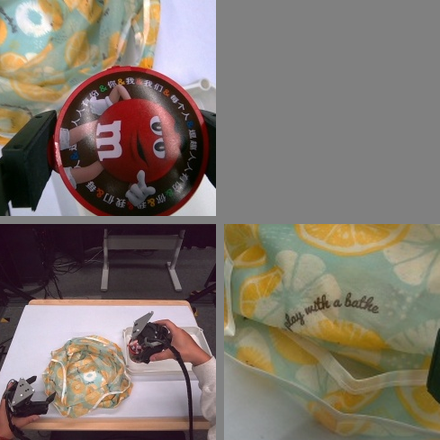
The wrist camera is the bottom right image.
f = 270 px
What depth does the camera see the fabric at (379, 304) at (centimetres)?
11.4 centimetres.
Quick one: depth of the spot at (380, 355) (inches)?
4.7 inches.
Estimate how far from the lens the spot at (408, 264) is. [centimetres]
11.6 centimetres.
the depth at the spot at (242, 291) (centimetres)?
13.4 centimetres.
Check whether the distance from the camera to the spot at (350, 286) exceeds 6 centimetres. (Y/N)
Y.
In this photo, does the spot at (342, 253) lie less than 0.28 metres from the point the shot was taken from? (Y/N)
Y.
